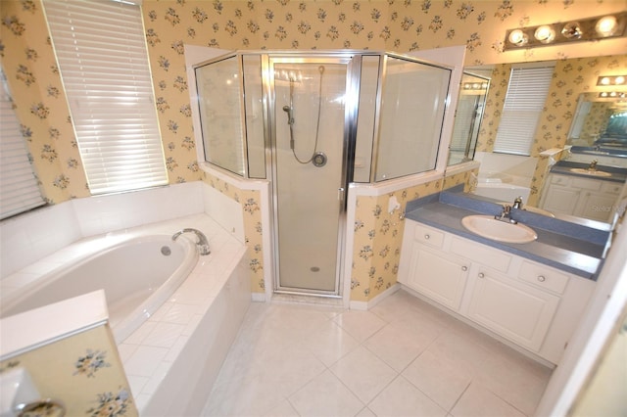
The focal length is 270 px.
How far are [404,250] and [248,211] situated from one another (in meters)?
1.30

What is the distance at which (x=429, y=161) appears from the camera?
2.28 metres

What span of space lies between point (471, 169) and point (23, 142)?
3.22 meters

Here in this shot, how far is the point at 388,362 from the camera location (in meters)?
1.71

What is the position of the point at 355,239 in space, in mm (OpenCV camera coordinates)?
(314, 232, 2000)

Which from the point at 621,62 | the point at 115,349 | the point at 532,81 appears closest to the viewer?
the point at 115,349

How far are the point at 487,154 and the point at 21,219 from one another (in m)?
3.25

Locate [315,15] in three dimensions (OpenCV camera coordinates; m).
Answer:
(0.02, -1.68, 2.30)

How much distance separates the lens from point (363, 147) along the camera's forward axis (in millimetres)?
1888

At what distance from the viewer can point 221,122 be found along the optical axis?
227cm

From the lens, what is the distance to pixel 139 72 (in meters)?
2.07

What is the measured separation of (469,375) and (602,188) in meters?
1.39

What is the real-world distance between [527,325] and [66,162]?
3.31 metres

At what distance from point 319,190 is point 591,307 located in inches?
69.5

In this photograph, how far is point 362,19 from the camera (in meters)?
2.28

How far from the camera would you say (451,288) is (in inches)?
76.8

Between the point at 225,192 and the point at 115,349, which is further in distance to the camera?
the point at 225,192

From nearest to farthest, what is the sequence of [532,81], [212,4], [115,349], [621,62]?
[115,349] < [621,62] < [532,81] < [212,4]

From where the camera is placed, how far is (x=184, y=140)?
7.81 ft

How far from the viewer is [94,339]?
0.69 metres

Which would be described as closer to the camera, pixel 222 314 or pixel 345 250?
pixel 222 314

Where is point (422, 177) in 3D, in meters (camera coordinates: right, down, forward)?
(0.89, -0.25, 2.16)

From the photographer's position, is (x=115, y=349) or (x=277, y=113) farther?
(x=277, y=113)
